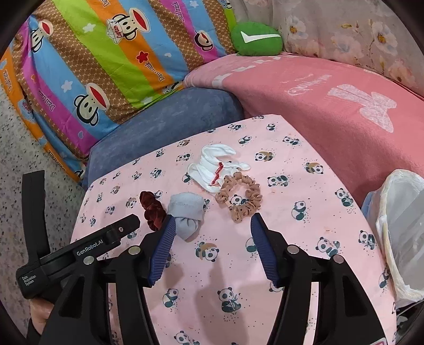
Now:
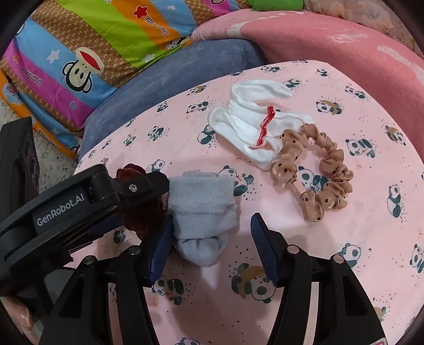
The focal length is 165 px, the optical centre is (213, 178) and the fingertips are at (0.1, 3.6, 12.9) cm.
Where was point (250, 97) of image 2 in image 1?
[213, 154]
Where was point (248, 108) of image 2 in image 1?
[210, 162]
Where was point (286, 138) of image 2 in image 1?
[225, 180]
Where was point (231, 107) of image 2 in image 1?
[201, 161]
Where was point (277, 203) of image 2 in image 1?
[219, 212]
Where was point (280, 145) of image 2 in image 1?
[223, 183]
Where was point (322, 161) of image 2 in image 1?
[246, 191]
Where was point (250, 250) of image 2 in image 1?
[205, 235]
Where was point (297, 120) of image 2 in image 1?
[236, 168]
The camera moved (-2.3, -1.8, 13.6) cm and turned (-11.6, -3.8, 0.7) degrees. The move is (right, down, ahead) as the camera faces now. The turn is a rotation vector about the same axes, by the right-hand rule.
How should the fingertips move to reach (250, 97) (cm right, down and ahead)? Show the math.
In image 1: (213, 154)
Lens distortion: too large to triangulate
Depth ~ 16.4 cm
Right of the camera ~ 4.1 cm
Down from the camera ~ -9.0 cm
Offset = (right, down, depth) - fingertips = (4.1, -9.0, 16.4) - (0.1, 3.6, 12.9) = (4.0, -12.6, 3.5) cm
Would the fingertips close on that exact spot? no
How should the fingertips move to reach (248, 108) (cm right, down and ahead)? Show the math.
In image 1: (210, 162)
Lens distortion: too large to triangulate
Depth ~ 15.7 cm
Right of the camera ~ 3.7 cm
Down from the camera ~ -7.2 cm
Offset = (right, down, depth) - fingertips = (3.7, -7.2, 15.7) - (0.1, 3.6, 12.9) = (3.6, -10.8, 2.8) cm
Would the fingertips close on that exact spot? no
